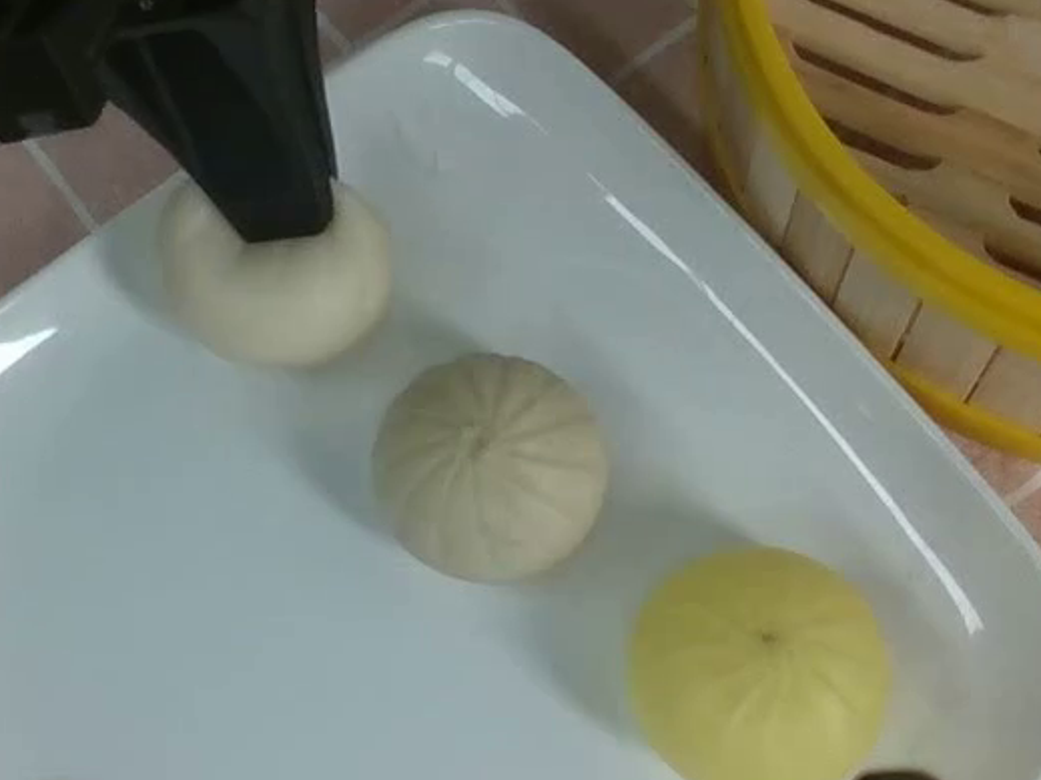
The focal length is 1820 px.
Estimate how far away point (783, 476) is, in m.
0.426
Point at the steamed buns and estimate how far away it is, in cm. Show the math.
Location: (492, 464)
Edges: (377, 430), (603, 506)
Apparent size = sqrt((603 - 377)^2 + (506 - 430)^2) = 238 px
Actual size ≈ 5.3 cm
Distance = focal length * actual size / apparent size = 1820 * 5.3 / 238 = 40.5 cm
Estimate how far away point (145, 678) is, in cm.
42.8
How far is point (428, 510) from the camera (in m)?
0.401
